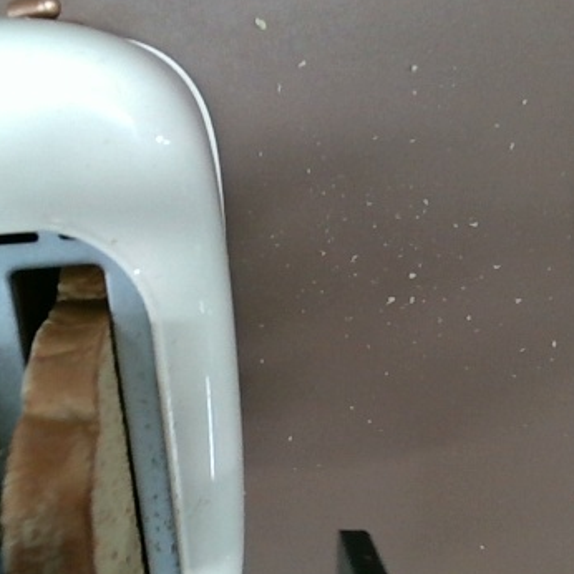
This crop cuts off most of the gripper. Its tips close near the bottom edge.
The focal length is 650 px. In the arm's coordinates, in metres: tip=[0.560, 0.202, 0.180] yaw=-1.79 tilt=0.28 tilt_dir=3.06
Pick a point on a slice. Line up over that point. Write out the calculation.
Slice: pixel (70, 520)
Where the gripper would land: (190, 488)
Offset right in the image ≈ -0.020 m
Offset up in the image ≈ 0.038 m, ignoring height (the point only appears below the landing spot because of the viewpoint)
Image right, in the arm's axes = (cos(yaw), sin(yaw)) = (cos(-1.79), sin(-1.79)) = (-0.217, -0.976)
Image up, in the arm's axes = (-sin(yaw), cos(yaw)) = (0.976, -0.217)
Move = offset right × image right + offset up × image up = -0.020 × (-0.217, -0.976) + 0.038 × (0.976, -0.217) = (0.041, 0.011) m
Target = tip + move = (0.560, 0.202) + (0.041, 0.011) = (0.601, 0.213) m
Length of the move = √(0.041² + 0.011²) = 0.042 m
Already lined up (within 0.02 m)? 0.042 ≥ 0.02, so no
